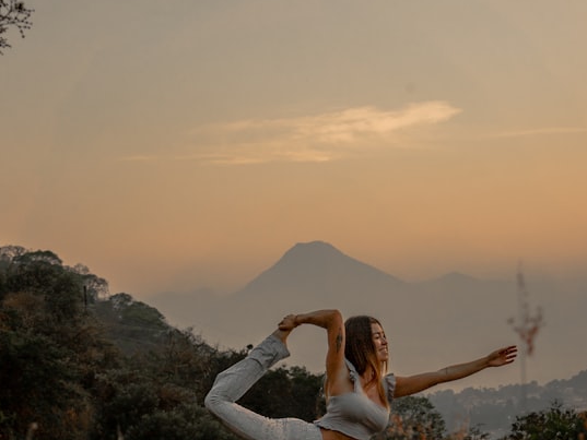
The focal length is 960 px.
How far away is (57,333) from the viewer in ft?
115

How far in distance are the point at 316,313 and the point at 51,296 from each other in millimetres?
33500

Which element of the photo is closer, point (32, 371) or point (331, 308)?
point (331, 308)

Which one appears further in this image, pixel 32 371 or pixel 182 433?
pixel 32 371

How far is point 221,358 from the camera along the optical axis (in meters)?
32.6

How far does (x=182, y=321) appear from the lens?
38.8m

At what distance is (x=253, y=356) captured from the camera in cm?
646

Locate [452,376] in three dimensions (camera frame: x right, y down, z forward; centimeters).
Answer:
(119, 118, 713)

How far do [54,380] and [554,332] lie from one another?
2788cm

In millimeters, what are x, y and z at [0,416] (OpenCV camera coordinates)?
(-5876, 3959, 19422)

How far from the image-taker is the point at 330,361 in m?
6.43

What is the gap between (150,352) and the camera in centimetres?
4127

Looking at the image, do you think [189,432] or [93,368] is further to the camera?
[93,368]

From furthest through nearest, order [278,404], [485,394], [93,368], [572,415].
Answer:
[485,394], [93,368], [278,404], [572,415]

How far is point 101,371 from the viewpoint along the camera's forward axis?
3386cm

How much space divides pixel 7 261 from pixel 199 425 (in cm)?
4818

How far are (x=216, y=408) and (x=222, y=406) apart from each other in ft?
0.14

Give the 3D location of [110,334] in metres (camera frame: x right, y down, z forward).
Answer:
(-10.39, 6.56, 55.01)

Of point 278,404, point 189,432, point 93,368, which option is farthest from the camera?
point 93,368

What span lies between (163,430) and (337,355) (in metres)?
16.4

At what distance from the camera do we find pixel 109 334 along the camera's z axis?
53476 mm

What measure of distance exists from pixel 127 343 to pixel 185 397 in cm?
2941

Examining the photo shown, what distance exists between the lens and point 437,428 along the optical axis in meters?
25.4
